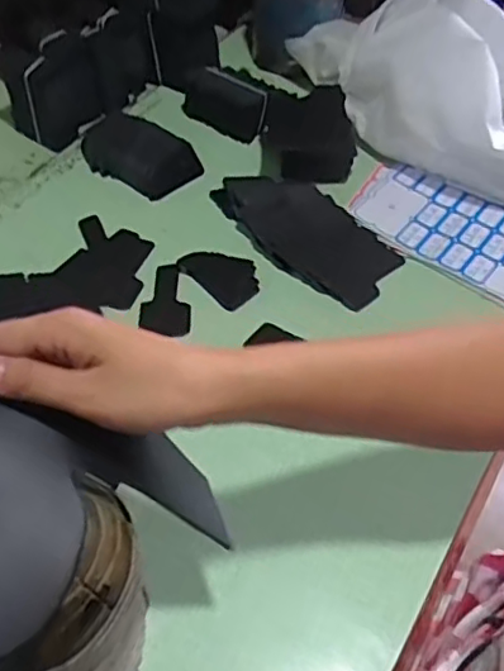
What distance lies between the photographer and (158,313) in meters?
0.63

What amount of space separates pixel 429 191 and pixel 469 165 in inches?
2.26

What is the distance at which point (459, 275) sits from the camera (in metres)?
0.66

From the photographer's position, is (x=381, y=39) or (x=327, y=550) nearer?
(x=327, y=550)

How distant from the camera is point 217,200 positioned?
28.14 inches

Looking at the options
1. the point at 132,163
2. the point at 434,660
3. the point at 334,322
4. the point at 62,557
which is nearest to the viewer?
the point at 62,557

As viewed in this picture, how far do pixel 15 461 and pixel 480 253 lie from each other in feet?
1.59

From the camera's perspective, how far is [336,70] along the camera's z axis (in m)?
0.78

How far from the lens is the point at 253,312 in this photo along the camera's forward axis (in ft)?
2.06

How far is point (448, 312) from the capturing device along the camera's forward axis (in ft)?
2.08

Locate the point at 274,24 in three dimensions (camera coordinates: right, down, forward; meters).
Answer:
(0.026, -0.364, 0.803)

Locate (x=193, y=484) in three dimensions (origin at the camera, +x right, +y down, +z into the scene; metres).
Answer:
(-0.035, 0.088, 0.426)

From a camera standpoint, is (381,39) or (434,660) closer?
(434,660)

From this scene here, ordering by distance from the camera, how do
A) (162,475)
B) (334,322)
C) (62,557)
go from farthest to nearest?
(334,322), (162,475), (62,557)

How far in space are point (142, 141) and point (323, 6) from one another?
267mm

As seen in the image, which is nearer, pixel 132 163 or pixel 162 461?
pixel 162 461

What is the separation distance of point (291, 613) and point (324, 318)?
25.6cm

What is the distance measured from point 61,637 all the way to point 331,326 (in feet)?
1.19

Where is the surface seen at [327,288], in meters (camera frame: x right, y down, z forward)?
(0.069, -0.044, 0.646)

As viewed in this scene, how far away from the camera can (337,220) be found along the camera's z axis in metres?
0.69

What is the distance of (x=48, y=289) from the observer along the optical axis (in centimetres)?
64.1

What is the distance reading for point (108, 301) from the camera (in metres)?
0.64

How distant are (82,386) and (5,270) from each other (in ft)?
1.18
